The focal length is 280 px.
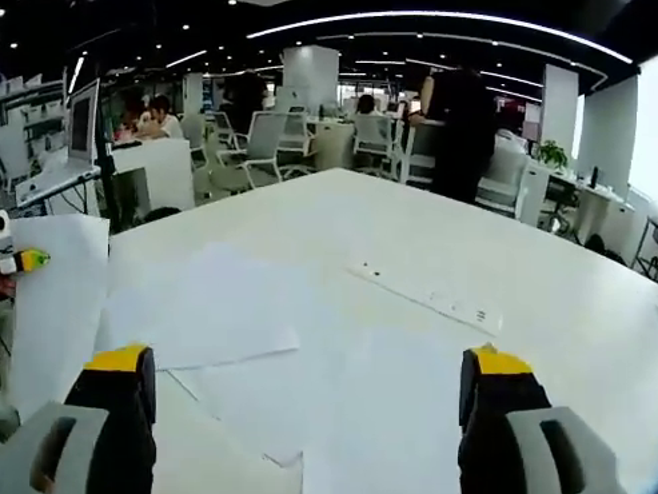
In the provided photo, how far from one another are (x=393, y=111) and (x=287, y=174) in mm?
2209

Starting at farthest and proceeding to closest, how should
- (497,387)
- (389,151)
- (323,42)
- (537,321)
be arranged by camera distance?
(323,42) → (389,151) → (537,321) → (497,387)

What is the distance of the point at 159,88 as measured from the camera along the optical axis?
4387 mm

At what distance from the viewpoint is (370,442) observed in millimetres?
227

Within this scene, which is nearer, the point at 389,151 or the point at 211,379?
the point at 211,379

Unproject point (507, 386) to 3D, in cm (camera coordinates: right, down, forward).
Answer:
(6.4, 5.0, 7.6)

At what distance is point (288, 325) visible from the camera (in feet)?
1.208

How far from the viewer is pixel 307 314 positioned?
1.287 feet

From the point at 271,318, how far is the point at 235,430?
174 mm

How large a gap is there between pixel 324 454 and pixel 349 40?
681.4 centimetres

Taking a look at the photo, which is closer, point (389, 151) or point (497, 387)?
point (497, 387)

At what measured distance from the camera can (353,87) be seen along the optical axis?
5465mm

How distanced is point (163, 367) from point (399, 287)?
373mm

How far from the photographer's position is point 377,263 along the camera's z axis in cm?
52.5

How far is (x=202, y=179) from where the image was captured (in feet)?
8.069

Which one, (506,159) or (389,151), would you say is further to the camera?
(389,151)

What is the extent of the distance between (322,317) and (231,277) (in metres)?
0.173

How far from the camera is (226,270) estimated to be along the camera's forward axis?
46.4 centimetres

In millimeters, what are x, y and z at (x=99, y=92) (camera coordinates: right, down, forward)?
(-595, -395, 464)

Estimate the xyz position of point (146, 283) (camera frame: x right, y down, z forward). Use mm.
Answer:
(-306, 68, 400)

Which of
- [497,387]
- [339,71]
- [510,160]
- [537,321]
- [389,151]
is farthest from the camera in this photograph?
[339,71]

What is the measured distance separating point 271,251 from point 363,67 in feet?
21.053

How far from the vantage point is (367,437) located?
233 millimetres
